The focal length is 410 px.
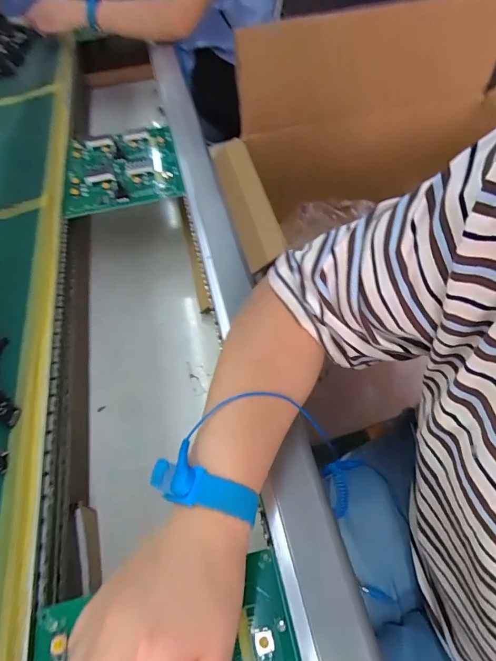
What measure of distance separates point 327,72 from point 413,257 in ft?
1.634

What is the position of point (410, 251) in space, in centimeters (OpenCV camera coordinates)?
(10.1, -4.9, 25.4)

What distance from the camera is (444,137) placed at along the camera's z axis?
0.744 meters

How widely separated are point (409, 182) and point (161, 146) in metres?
0.483

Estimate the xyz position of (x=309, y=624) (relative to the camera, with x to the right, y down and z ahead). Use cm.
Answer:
(4.0, 19.1, 26.5)

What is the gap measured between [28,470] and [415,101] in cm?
75.6

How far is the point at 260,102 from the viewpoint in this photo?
2.128 ft

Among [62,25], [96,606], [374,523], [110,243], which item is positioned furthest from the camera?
[62,25]

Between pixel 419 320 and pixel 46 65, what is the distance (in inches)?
39.56

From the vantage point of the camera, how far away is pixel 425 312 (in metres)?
0.263

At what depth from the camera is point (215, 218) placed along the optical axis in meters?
0.504

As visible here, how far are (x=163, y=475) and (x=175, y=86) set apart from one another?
821mm

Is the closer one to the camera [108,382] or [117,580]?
[117,580]

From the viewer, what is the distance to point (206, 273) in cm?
46.9

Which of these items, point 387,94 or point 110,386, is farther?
point 387,94

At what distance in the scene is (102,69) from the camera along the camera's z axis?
3.228 feet

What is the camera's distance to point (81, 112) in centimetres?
88.2

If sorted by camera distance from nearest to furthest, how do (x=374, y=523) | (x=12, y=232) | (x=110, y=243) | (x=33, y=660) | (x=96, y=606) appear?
(x=96, y=606)
(x=33, y=660)
(x=374, y=523)
(x=12, y=232)
(x=110, y=243)

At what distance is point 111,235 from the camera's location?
0.647 m

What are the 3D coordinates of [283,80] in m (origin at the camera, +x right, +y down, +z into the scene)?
(0.053, -0.378, 0.617)

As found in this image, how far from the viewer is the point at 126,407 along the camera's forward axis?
491 millimetres

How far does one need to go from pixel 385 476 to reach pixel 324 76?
1.879 feet

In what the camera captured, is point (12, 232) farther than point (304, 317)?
Yes
